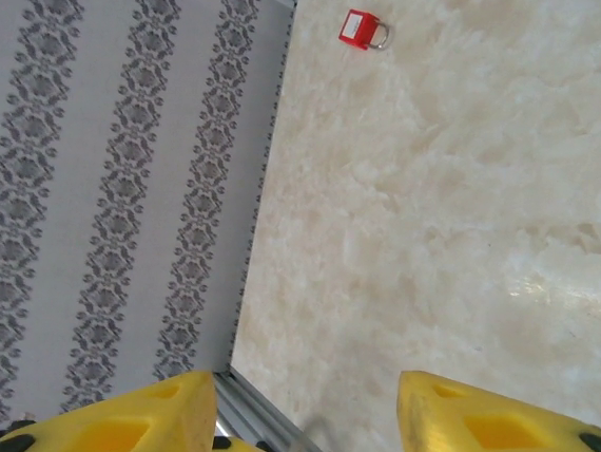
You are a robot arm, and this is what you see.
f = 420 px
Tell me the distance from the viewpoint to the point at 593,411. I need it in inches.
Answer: I'd say 10.1 in.
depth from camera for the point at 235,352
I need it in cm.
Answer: Roughly 69.0 cm.
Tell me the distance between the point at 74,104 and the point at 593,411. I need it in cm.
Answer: About 70.3 cm, straight-line.
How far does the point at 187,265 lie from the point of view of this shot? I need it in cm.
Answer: Roughly 72.6 cm from the viewpoint.
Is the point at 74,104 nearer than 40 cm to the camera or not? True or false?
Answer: false
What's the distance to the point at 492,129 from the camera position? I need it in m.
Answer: I'd say 0.352 m.
